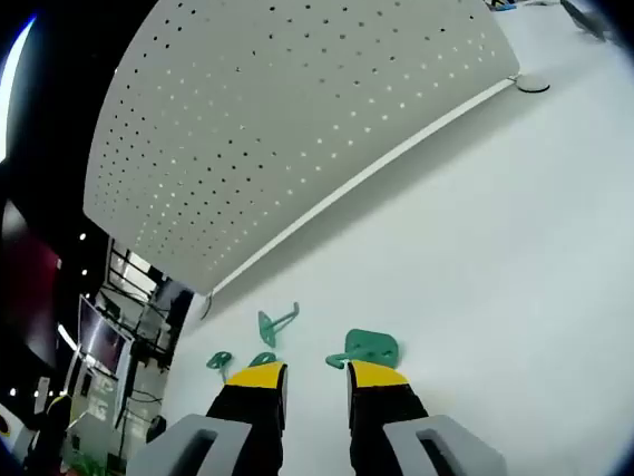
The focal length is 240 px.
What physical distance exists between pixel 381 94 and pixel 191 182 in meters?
0.275

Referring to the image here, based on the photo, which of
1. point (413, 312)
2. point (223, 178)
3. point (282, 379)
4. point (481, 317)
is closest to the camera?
point (282, 379)

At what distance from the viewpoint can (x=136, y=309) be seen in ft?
14.552

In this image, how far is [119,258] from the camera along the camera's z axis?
4332 mm

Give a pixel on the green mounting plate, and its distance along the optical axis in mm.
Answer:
(371, 347), 135 mm

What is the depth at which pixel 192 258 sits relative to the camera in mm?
404

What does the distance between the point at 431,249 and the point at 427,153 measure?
0.131m

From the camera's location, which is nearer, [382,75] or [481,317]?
[481,317]

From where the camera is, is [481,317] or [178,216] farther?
[178,216]

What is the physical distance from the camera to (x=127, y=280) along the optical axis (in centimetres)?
454.0

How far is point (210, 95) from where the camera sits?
0.721ft

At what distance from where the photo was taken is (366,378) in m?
0.086

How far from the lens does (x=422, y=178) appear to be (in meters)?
0.212

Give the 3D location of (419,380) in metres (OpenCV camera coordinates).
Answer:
(0.059, 0.080, 0.107)

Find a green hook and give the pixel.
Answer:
(272, 323)

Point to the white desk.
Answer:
(536,268)

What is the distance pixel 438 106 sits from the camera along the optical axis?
0.730 ft

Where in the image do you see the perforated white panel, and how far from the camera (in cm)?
[291, 123], 24.9 cm

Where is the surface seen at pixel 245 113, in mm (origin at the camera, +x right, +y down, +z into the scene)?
(-82, -147, 239)

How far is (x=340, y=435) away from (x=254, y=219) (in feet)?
0.977

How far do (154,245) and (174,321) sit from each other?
244.9 cm
